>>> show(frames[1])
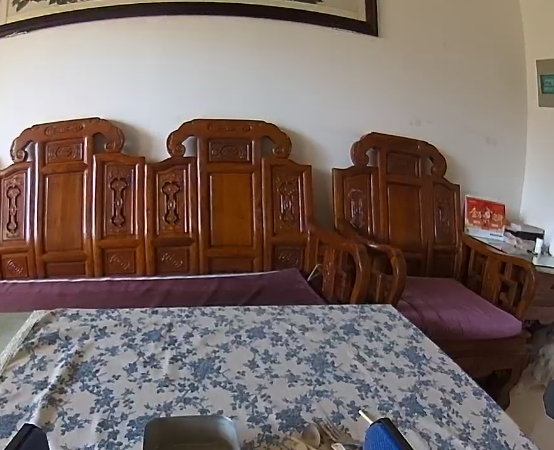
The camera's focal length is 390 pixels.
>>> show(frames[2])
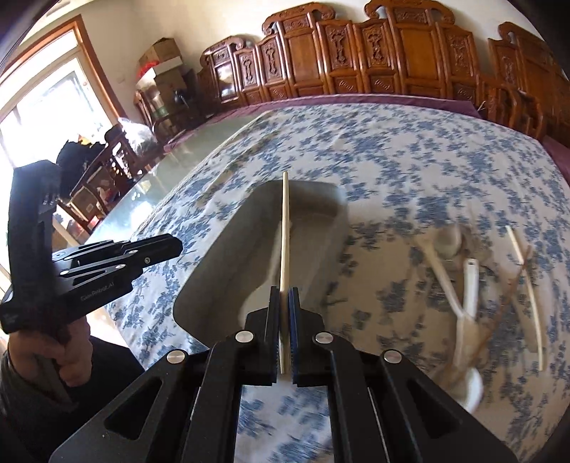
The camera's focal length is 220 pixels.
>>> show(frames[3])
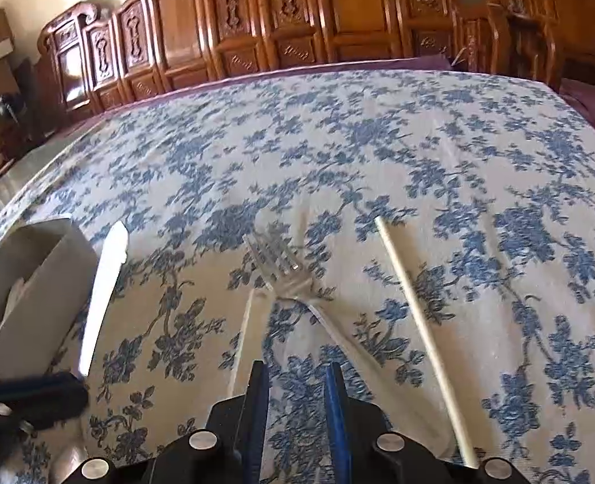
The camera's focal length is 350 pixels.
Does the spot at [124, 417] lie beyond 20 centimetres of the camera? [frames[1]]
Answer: Yes
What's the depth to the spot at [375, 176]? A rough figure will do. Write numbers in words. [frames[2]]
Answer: Thirty-one centimetres
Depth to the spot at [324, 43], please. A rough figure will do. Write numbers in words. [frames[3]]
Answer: One hundred twelve centimetres
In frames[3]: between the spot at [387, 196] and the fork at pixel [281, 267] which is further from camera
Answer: The spot at [387, 196]
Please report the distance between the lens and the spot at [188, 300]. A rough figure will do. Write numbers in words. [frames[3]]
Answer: Twenty-three centimetres
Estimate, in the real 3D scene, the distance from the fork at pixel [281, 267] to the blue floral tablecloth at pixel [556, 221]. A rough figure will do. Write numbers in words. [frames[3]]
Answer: Twenty-two centimetres
